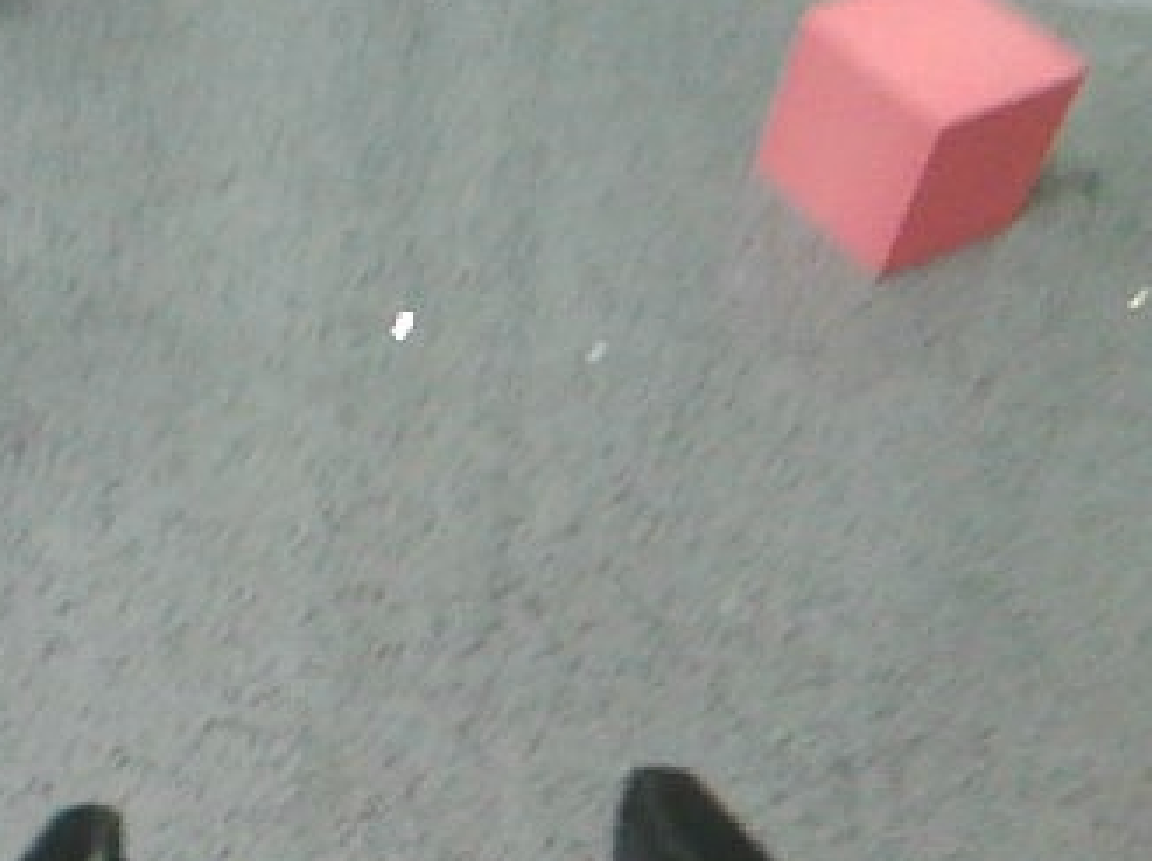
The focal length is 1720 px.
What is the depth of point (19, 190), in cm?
54.0
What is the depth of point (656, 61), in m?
0.61
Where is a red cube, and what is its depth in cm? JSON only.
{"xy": [922, 99], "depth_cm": 50.5}
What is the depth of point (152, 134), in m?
0.56
